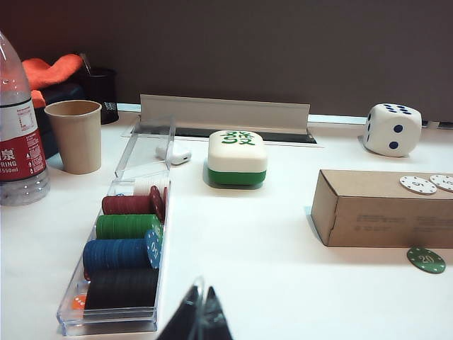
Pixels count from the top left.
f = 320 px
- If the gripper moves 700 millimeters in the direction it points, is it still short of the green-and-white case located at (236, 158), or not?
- no
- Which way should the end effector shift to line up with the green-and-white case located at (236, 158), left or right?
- right
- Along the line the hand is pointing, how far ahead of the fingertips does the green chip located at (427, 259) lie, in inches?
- 7.9 inches
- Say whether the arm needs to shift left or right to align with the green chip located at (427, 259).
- right
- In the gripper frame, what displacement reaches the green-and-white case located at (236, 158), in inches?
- 0.5 inches right, 4.7 inches down and 13.1 inches forward
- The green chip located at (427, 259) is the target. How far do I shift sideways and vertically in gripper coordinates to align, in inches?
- 8.7 inches right and 7.0 inches down
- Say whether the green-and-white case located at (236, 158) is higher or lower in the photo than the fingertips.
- higher
